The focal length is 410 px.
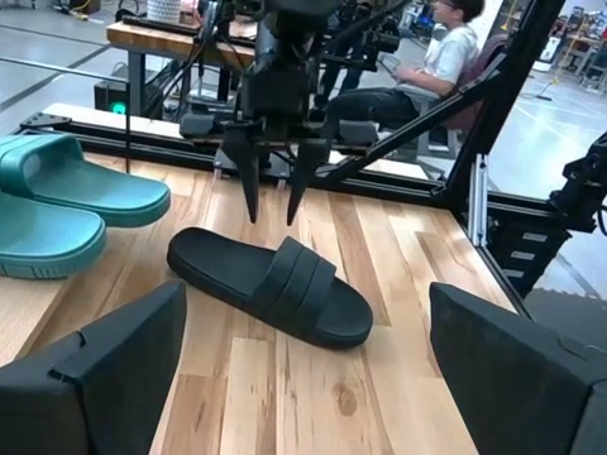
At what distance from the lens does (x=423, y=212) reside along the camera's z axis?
28.78 inches

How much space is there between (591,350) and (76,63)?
4339mm

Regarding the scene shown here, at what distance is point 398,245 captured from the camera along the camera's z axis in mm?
619

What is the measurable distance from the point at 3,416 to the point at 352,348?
1.331 ft

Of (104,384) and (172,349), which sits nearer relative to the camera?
(104,384)

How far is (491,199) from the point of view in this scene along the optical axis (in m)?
0.783

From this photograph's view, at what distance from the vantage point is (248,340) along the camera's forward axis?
40.7cm

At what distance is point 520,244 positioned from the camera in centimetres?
79.5

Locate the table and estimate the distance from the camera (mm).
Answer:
(344, 398), 377 mm

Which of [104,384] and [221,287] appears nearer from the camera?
[104,384]

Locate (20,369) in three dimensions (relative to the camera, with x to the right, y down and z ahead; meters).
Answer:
(-0.042, 0.021, 0.058)

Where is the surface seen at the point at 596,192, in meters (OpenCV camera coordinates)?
(0.521, -0.062, 0.760)

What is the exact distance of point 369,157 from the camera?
68.9 centimetres

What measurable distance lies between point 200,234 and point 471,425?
42.3cm

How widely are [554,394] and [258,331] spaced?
0.372m

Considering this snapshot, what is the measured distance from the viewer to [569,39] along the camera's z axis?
496.5 cm

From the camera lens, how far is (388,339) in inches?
17.88

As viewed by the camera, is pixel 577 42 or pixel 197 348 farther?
pixel 577 42
